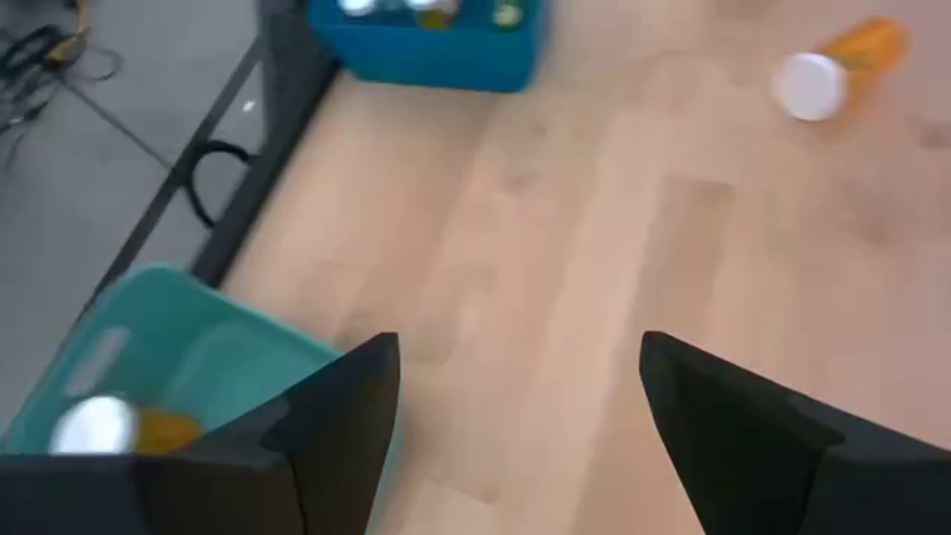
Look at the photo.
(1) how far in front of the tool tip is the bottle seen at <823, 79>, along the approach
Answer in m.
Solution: 0.240 metres.
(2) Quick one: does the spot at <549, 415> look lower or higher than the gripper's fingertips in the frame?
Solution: Lower.
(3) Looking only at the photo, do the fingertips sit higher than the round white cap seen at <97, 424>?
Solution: Yes.
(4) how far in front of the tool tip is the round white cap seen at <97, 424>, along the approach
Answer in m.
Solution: 0.126 metres.
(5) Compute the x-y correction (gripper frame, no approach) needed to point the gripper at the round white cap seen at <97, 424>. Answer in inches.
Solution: Left by 8.9 inches, down by 4.6 inches.
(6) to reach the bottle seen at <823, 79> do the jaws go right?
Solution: Yes.
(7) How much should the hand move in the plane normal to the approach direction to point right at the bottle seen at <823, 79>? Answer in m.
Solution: Right by 0.214 metres, up by 0.067 metres.
